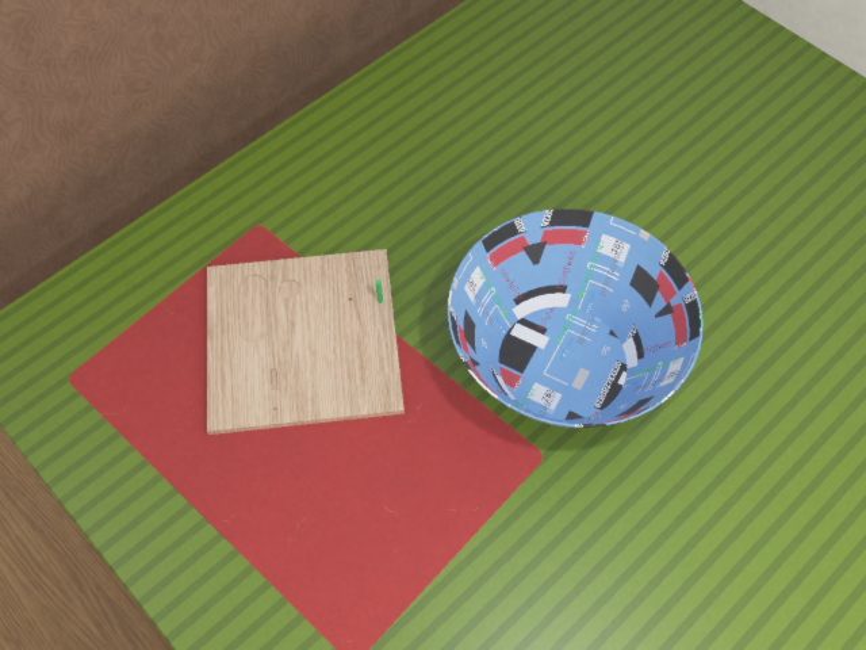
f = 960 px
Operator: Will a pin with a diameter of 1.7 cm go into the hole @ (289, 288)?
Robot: yes
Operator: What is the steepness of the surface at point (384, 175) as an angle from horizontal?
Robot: 0 deg
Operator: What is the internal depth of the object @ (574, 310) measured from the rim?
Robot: 10.9 cm
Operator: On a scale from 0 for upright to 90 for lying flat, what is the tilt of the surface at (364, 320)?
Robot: 90 deg
